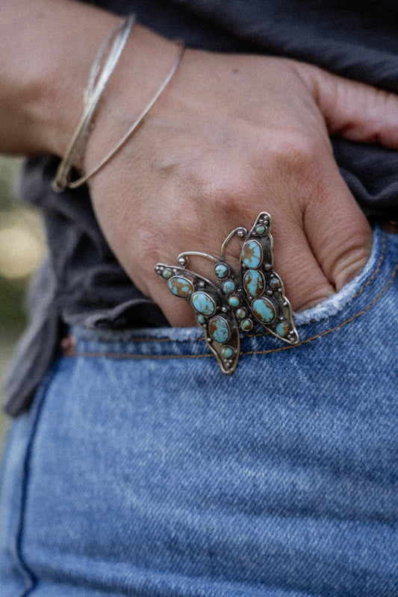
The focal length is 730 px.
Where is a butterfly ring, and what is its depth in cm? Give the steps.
Pixel: (235, 293)
Edge pixels: (232, 372), (235, 229)
Apparent span = √((235 − 232)² + (372 − 229)²) = 143 px
Actual span ≈ 4.6 cm
Depth = focal length × actual span / apparent span = 730 × 4.6 / 143 = 23.5 cm
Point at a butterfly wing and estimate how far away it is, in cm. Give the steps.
Pixel: (266, 282)
Edge pixels: (258, 215), (281, 339)
Apparent span = √((281 − 258)² + (339 − 215)²) = 126 px
Actual span ≈ 4.0 cm
Depth = focal length × actual span / apparent span = 730 × 4.0 / 126 = 23.2 cm
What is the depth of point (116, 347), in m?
0.270
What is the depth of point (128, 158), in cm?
24.9
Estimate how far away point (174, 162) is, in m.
0.242
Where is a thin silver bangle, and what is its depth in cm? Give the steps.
Pixel: (92, 98)
Edge pixels: (57, 192), (128, 16)
Apparent span = √((128 − 57)² + (192 − 16)²) = 190 px
Actual span ≈ 6.6 cm
Depth = focal length × actual span / apparent span = 730 × 6.6 / 190 = 25.4 cm
